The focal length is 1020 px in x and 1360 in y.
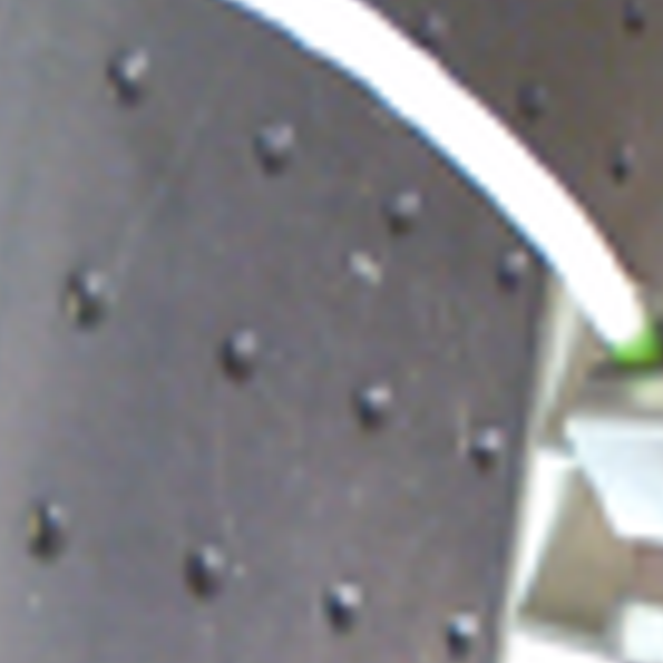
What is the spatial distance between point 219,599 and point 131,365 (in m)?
0.029

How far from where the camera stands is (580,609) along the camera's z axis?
178 millimetres

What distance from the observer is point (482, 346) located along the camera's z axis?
0.175 metres

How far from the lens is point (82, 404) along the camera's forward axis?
13.7cm

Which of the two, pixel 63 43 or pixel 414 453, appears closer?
pixel 63 43

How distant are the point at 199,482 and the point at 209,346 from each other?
0.58 inches

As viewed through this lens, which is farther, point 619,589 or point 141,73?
point 619,589

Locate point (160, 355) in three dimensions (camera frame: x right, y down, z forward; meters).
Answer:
(-0.024, 0.002, 0.143)

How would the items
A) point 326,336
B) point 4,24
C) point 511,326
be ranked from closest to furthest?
point 4,24 < point 326,336 < point 511,326

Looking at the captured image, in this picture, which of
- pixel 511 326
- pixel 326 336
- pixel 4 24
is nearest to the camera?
pixel 4 24

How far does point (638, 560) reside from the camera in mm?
193

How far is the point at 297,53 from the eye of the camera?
0.156m

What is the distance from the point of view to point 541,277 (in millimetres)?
182

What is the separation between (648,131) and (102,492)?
124mm

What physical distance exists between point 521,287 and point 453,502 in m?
0.032

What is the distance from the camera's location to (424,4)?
170 millimetres

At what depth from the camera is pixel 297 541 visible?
0.154 m

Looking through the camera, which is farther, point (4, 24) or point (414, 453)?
point (414, 453)

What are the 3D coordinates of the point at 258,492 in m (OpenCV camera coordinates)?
(-0.011, 0.018, 0.150)

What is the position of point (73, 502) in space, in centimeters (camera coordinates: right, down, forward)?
(-3.5, 1.7, 13.5)

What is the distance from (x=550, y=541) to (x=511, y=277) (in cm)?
3.6

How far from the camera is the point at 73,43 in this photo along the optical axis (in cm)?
13.7

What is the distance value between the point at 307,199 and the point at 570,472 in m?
0.063
